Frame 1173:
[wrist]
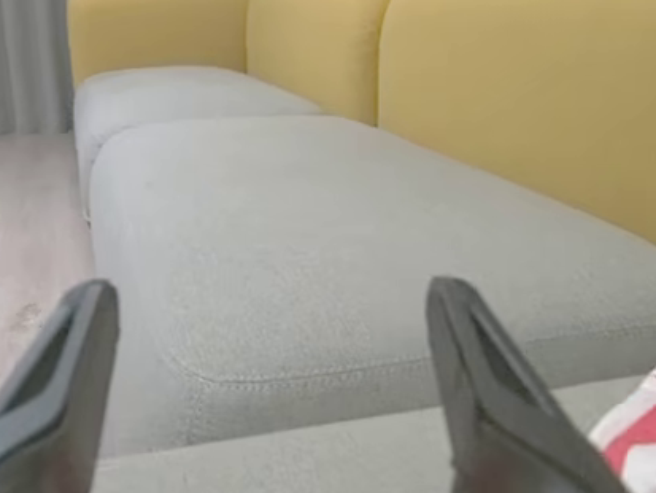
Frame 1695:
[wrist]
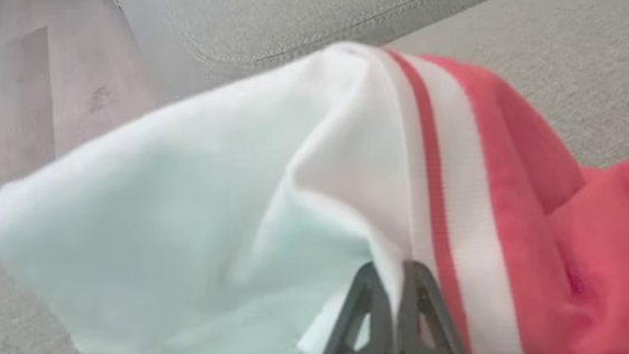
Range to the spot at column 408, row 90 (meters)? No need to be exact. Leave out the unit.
0.12
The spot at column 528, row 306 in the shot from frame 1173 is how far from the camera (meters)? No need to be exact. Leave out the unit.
0.67
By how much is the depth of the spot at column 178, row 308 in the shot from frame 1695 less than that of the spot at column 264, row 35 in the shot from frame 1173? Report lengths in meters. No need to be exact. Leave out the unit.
2.36
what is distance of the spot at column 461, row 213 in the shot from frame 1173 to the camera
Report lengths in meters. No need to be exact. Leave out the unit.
0.87
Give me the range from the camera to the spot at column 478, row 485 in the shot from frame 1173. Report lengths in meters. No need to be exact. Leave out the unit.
0.09
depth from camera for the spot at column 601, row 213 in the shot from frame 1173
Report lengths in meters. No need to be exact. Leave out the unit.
1.01
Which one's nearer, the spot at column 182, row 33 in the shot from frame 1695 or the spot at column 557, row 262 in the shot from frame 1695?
spot at column 557, row 262 in the shot from frame 1695
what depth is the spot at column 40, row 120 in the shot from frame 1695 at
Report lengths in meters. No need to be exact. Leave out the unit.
1.41
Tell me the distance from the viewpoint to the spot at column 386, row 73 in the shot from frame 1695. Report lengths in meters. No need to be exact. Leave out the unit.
0.12
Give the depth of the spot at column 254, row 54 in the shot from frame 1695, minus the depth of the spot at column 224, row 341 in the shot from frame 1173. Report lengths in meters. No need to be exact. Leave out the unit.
-0.13
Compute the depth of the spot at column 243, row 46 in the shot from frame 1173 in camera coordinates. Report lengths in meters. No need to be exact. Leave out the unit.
2.76
